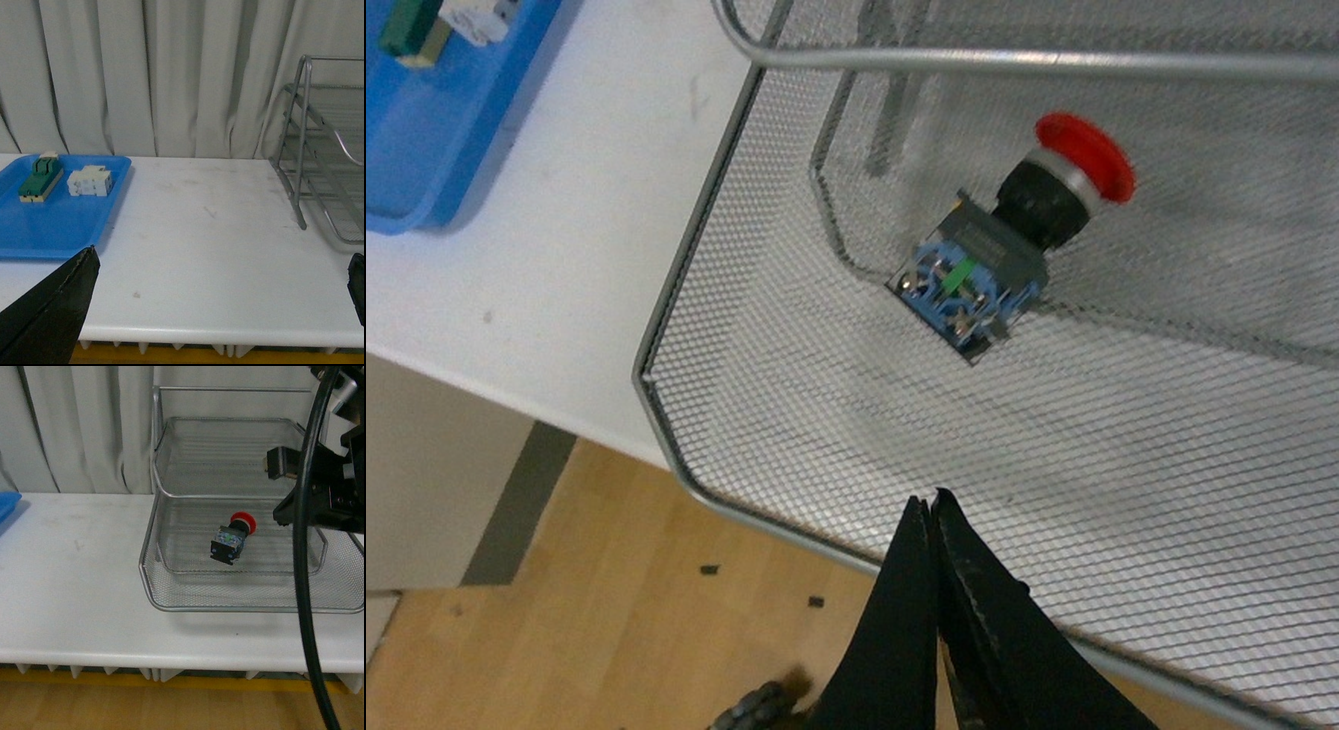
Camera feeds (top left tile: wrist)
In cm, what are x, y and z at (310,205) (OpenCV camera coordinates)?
(24.9, 4.5, 58.6)

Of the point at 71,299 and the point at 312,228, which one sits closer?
the point at 71,299

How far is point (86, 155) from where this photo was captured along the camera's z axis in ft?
2.488

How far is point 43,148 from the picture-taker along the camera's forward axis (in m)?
0.754

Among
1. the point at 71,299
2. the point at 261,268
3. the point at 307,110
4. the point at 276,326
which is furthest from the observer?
the point at 307,110

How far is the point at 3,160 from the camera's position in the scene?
2.436ft

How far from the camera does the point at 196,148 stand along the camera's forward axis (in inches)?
29.04

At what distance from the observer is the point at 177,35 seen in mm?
595

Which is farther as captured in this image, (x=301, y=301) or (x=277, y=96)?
(x=277, y=96)

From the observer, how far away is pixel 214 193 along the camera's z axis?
624 mm

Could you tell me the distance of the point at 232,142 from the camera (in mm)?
725

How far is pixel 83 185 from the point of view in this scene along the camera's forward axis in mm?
597

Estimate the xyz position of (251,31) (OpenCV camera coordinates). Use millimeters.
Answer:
(133, -291, 591)

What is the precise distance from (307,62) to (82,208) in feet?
1.537

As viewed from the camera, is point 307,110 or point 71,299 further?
point 307,110

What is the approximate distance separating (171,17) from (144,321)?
519 millimetres

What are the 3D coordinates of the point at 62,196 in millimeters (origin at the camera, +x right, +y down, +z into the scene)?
(-237, 28, 615)

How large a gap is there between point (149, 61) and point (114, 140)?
201 mm

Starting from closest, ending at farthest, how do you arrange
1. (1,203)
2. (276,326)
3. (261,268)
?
(276,326), (261,268), (1,203)

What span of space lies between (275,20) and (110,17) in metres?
0.308

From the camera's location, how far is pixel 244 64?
24.79 inches

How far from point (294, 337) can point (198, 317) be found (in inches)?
4.56
